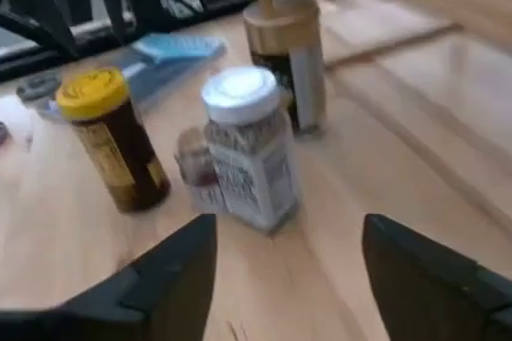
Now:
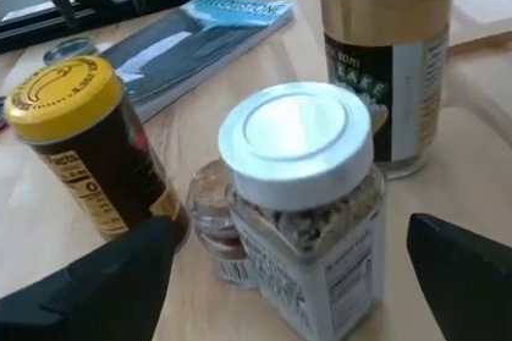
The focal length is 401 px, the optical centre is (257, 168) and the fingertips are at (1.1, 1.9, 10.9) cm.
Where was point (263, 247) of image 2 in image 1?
[228, 157]
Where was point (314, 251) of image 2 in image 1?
[256, 148]
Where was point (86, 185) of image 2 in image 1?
[109, 148]
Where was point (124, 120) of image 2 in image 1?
[132, 108]
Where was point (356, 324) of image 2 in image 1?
[287, 213]
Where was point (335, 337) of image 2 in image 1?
[274, 217]
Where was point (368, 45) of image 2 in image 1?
[275, 55]
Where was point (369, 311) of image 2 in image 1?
[294, 207]
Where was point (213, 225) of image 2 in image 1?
[194, 164]
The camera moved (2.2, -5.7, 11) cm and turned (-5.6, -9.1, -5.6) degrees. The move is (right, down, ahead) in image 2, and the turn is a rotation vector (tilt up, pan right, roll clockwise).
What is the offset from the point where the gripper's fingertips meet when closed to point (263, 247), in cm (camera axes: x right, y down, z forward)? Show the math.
In image 1: (228, 157)
Lens distortion: small
With the camera's turn undone = (228, 157) rotated by (5.6, 9.1, 5.6) degrees = (295, 118)
Parallax in y = 118 - 247 = -129 px
Pixels from centre = 118 - 168 = -50 px
Depth = (focal length * move down - pixels from centre * move ahead) / parallax = (401 * (-5.7) - (-50) * 11) / (-129) = (-2285.7 - (-550)) / (-129) = -1735.7 / (-129) = 13.5 cm
Right of the camera = (x - centre x) * depth / focal length = (263 - 257) * 13.5 / 401 = 0.2 cm
Down from the camera = (y - centre y) * depth / focal length = (247 - 168) * 13.5 / 401 = 2.7 cm
Offset = (right, down, depth) - fingertips = (0.2, 2.7, 13.5) - (1.1, 1.9, 10.9) = (-0.9, 0.8, 2.6) cm
Between the fingers? no
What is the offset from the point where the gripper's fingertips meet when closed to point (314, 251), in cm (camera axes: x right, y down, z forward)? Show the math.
In image 1: (256, 148)
Lens distortion: small
With the camera's turn undone = (256, 148) rotated by (5.6, 9.1, 5.6) degrees = (324, 111)
Parallax in y = 111 - 251 = -140 px
Pixels from centre = 111 - 168 = -57 px
Depth = (focal length * move down - pixels from centre * move ahead) / parallax = (401 * (-5.7) - (-57) * 11) / (-140) = (-2285.7 - (-627)) / (-140) = -1658.7 / (-140) = 11.8 cm
Right of the camera = (x - centre x) * depth / focal length = (314 - 257) * 11.8 / 401 = 1.7 cm
Down from the camera = (y - centre y) * depth / focal length = (251 - 168) * 11.8 / 401 = 2.4 cm
Offset = (right, down, depth) - fingertips = (1.7, 2.4, 11.8) - (1.1, 1.9, 10.9) = (0.6, 0.5, 0.9) cm
Between the fingers? maybe
